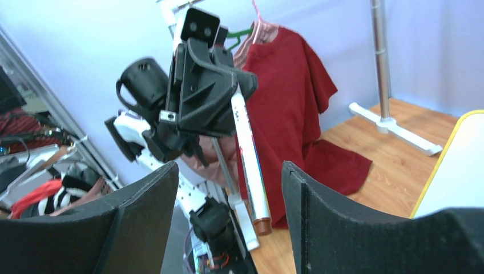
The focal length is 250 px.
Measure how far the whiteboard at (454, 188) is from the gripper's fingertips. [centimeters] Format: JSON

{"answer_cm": 40.8}

